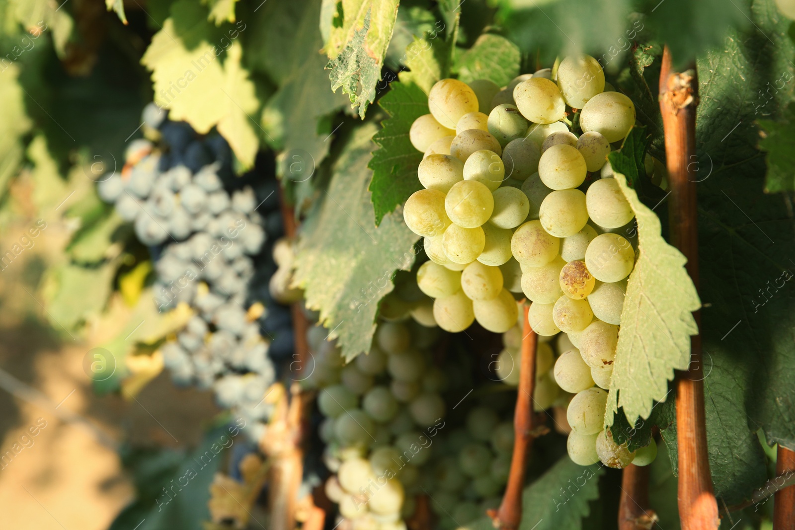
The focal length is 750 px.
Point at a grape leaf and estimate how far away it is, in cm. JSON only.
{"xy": [350, 249], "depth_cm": 33.6}
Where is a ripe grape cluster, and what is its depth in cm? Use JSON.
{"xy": [531, 221], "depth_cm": 24.4}
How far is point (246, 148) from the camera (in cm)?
42.9
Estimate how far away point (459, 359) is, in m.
0.423
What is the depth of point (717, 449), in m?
0.253
